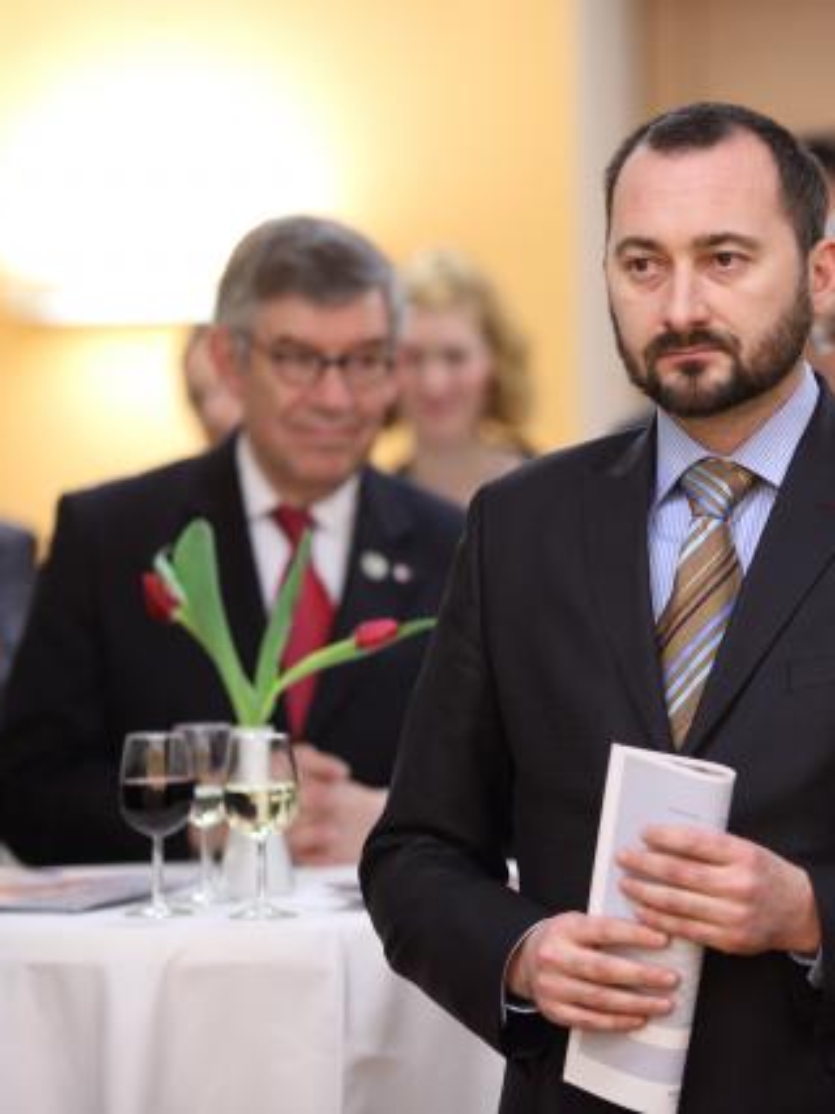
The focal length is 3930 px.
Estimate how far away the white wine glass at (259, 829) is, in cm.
537.1
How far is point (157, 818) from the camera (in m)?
5.300
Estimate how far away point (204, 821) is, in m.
5.356
